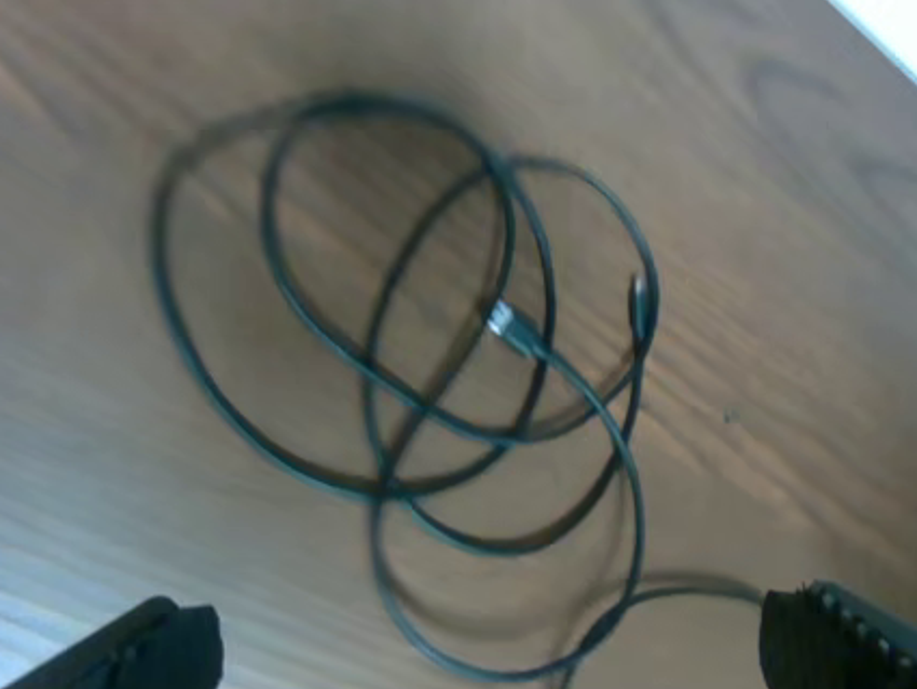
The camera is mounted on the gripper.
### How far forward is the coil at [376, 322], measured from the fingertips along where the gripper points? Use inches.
8.4 inches from the fingertips.

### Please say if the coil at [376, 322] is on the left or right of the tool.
Going by the photo, left.

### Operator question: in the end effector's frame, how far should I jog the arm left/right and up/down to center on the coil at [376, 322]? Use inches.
You'd move 1.9 inches to the left and 1.5 inches down.

